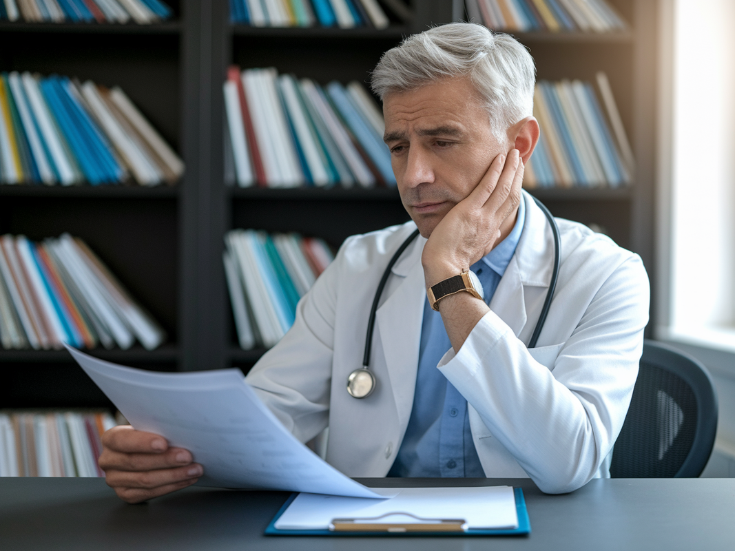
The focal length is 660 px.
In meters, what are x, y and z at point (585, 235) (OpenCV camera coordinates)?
(0.43, -0.08, 1.28)

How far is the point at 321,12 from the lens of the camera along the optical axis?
2071mm

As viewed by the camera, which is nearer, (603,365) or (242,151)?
(603,365)

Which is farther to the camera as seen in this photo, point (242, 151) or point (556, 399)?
point (242, 151)

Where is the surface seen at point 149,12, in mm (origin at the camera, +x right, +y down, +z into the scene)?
(-690, -834, 2113)

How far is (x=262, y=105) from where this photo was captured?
6.79 feet

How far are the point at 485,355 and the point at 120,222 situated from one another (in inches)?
72.0

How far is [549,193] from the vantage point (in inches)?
80.4

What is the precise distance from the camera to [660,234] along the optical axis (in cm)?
205

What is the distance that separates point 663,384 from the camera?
121 cm

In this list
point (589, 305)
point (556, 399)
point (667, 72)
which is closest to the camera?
point (556, 399)

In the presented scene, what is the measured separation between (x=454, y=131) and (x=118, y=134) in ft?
4.44

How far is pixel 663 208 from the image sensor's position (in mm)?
2042

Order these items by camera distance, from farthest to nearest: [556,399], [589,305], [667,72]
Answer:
[667,72] > [589,305] > [556,399]

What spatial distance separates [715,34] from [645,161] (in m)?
0.47

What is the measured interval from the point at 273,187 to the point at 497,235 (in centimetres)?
104

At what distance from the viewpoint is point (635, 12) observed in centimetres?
204

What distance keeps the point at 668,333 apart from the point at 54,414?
6.37ft

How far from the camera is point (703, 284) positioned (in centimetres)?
206

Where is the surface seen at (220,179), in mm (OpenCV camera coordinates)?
(-456, -299, 2070)

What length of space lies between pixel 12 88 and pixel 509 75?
1651 millimetres

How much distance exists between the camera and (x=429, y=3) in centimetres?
203
